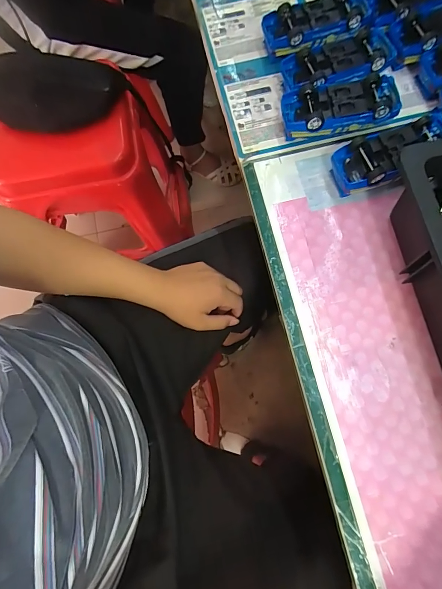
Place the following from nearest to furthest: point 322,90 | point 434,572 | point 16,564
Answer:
point 16,564
point 434,572
point 322,90

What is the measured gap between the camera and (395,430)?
0.32 meters

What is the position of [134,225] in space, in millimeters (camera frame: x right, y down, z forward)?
(-210, -170, 845)

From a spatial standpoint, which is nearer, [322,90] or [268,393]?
[322,90]

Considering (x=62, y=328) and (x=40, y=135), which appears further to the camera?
(x=40, y=135)

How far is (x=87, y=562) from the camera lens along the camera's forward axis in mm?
291

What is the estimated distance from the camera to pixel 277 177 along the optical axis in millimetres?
401

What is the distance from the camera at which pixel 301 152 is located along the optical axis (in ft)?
1.36

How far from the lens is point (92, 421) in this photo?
32.5 centimetres

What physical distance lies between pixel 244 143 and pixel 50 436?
14.96 inches

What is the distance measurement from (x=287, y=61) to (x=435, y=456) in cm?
47.3

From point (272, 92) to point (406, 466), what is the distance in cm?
45.9

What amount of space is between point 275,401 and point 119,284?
2.335ft

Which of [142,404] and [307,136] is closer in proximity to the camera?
[307,136]

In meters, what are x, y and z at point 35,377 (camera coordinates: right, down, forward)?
(-0.170, 0.077, 0.325)

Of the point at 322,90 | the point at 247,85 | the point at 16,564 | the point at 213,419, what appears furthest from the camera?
the point at 213,419

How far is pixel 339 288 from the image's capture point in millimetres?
360

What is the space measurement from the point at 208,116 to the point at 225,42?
2.680ft

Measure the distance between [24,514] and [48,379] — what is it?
109mm

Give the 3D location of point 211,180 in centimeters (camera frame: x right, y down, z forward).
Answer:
(-3.4, -42.1, 125.4)

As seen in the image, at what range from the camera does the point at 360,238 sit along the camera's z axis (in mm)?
376

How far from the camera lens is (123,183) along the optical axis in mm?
721

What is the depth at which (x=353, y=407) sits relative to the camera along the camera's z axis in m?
0.33
